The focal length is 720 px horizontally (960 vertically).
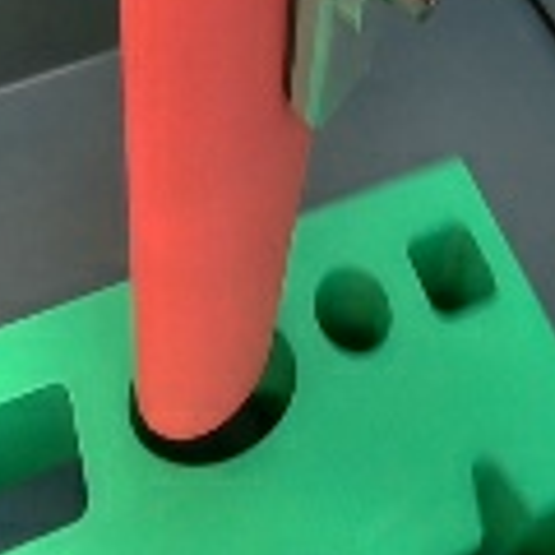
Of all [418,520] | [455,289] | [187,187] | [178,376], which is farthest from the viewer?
[455,289]

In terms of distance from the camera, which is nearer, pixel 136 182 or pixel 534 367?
pixel 136 182

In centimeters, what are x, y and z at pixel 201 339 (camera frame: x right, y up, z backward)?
(-1.8, -1.1, -17.4)

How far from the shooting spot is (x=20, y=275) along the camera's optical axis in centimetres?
29.9

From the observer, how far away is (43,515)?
0.857 feet

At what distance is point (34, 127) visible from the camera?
1.084 ft

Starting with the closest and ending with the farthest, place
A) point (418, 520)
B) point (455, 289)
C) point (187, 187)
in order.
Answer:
point (187, 187)
point (418, 520)
point (455, 289)

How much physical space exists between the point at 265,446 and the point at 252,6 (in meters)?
0.138

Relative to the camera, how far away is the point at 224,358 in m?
0.182

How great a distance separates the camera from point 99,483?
0.220 metres

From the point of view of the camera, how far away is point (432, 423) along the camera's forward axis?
9.49 inches

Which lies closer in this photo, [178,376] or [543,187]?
[178,376]

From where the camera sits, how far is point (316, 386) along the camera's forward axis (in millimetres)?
241

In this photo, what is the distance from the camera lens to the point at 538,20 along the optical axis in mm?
396

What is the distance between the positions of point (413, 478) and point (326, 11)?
5.80 inches

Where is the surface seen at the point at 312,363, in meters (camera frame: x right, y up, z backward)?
(0.011, -0.021, -0.244)

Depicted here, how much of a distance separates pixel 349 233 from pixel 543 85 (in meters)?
0.169

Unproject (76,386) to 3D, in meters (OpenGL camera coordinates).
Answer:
(-0.065, -0.026, -0.231)

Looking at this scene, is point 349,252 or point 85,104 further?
point 85,104

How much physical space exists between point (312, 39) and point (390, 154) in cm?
23.7

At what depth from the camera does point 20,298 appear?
0.295 m

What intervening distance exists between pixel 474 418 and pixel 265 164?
13.0 cm

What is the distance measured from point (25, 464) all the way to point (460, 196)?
0.176 meters
